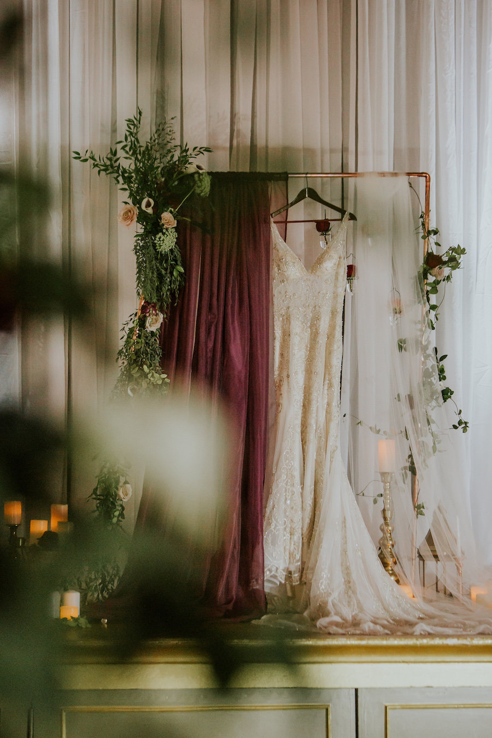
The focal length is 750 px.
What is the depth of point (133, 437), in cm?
134.6
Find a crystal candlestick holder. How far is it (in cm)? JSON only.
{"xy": [387, 529], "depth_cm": 333.0}
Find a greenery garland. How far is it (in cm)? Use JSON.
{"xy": [154, 289], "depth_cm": 311.3}
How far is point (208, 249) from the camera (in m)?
3.365
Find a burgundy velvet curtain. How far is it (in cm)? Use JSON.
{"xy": [228, 372], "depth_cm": 332.8}
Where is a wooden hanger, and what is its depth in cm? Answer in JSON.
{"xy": [314, 197], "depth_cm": 344.9}
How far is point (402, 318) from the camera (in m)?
3.319
